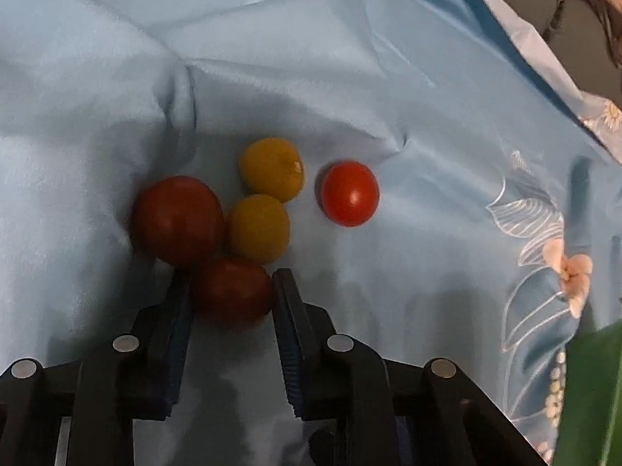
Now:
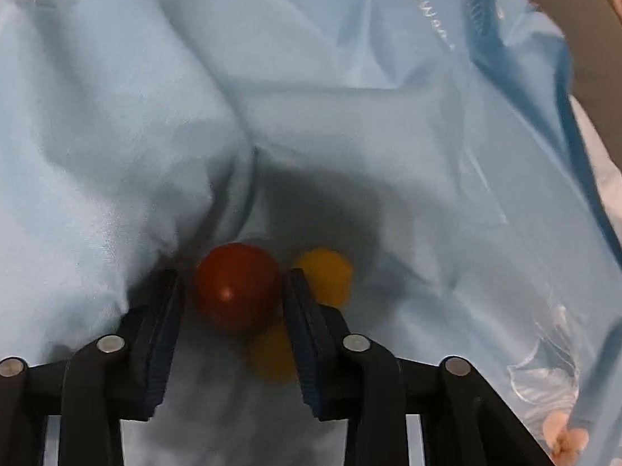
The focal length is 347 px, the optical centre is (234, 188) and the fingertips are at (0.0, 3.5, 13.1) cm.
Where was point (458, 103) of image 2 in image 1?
out of view
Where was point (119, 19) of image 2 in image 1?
[25, 0]
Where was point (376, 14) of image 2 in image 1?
out of view
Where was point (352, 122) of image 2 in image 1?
[266, 28]
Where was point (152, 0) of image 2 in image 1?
out of view
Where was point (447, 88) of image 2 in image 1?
out of view
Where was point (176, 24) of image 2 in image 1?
out of view
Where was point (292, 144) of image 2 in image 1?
[219, 56]
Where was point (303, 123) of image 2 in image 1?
[221, 37]
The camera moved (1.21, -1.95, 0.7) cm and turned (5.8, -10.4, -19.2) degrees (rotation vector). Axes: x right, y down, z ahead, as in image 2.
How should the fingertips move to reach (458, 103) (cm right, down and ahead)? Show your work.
Same point in image 1: out of view, so can't triangulate
Depth by eye ≈ 21.4 cm
Right of the camera ≈ 16.7 cm
Down from the camera ≈ -6.4 cm
From the fingertips = (right, down, depth) − fingertips = (16.7, -6.4, 21.4) − (0.0, 3.5, 13.1) = (16.7, -9.9, 8.3) cm
Between the fingers? no
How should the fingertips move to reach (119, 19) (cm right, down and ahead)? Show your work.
Same point in image 1: (25, 0)
Lens distortion: too large to triangulate
Depth by eye ≈ 14.3 cm
Right of the camera ≈ -5.4 cm
Down from the camera ≈ -8.0 cm
From the fingertips = (right, down, depth) − fingertips = (-5.4, -8.0, 14.3) − (0.0, 3.5, 13.1) = (-5.4, -11.5, 1.2) cm
Between the fingers? no
